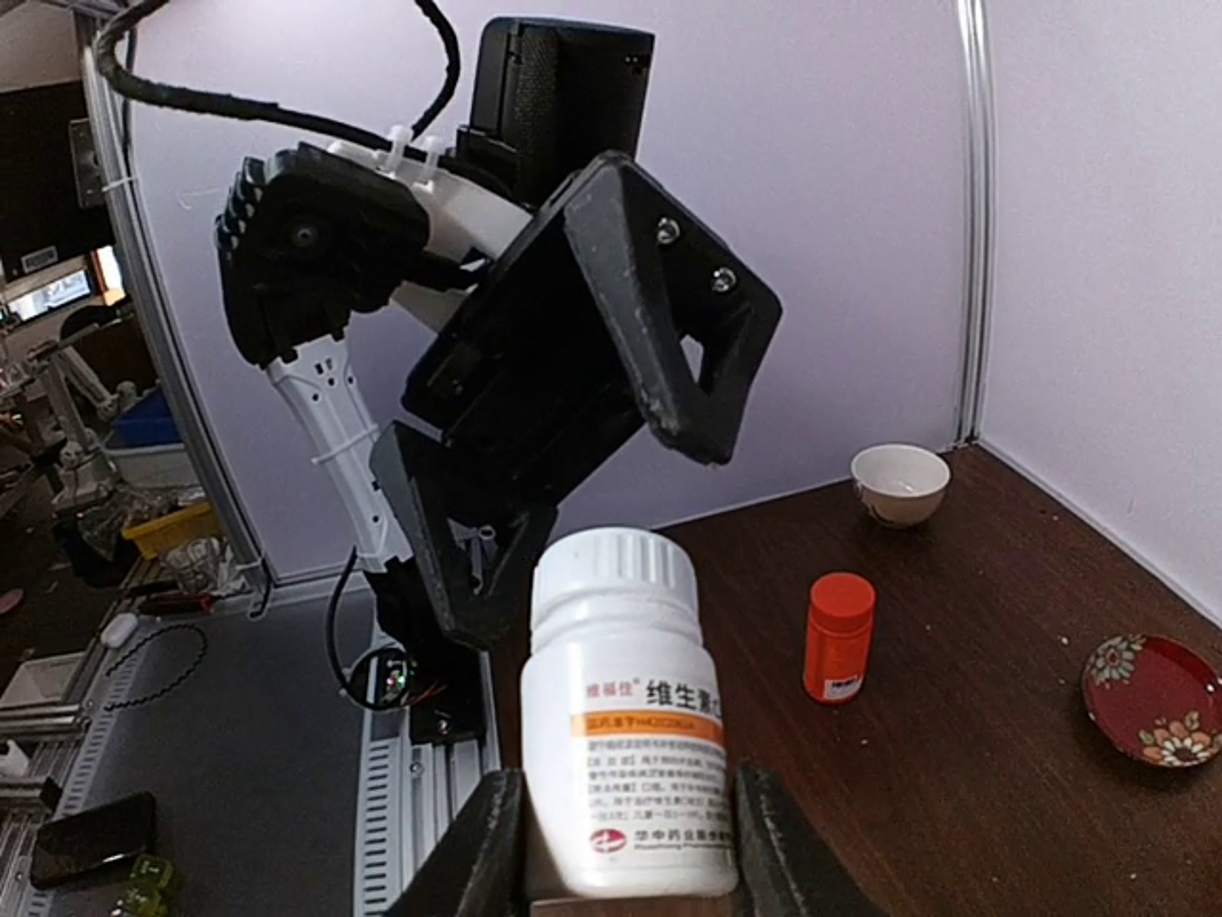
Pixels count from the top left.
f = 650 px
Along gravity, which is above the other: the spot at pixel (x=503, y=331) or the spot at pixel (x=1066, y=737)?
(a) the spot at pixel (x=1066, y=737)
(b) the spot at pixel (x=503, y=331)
b
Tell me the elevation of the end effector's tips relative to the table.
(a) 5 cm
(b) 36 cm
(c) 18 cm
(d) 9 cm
b
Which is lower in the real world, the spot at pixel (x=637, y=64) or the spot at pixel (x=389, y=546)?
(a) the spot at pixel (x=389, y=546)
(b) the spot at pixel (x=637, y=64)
a
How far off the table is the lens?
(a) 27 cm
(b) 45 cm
b
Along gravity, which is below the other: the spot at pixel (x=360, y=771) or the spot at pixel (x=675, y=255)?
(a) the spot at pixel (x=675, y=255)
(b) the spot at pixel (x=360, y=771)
b
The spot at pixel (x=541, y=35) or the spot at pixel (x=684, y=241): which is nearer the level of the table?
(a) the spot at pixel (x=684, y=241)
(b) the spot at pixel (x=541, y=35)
a
